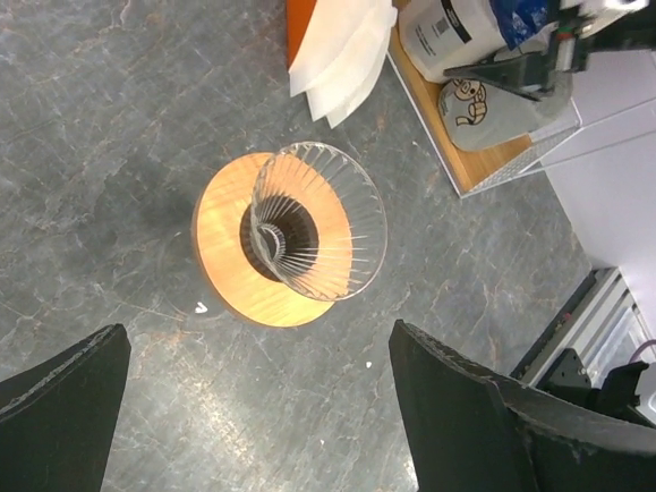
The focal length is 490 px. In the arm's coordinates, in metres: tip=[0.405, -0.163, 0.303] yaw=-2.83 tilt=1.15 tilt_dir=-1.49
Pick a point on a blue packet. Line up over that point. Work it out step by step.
Blue packet: at (522, 22)
Where the gripper would land: (105, 363)
Error right in the image ~ 0.310 m
Error up in the image ~ 0.296 m
Image right, in the arm's axes = (cos(yaw), sin(yaw)) = (cos(-2.83), sin(-2.83)) = (-0.952, -0.307)
Image up, in the arm's axes = (-sin(yaw), cos(yaw)) = (0.307, -0.952)
Move = error right * image right + error up * image up = 0.310 * (-0.952, -0.307) + 0.296 * (0.307, -0.952) = (-0.204, -0.377) m
Goal = tip + move = (0.405, -0.163) + (-0.204, -0.377) = (0.201, -0.540) m
Length of the move = sqrt((-0.204)**2 + (-0.377)**2) = 0.429 m
Lined up before the move (within 0.02 m)? 0.429 >= 0.02, so no
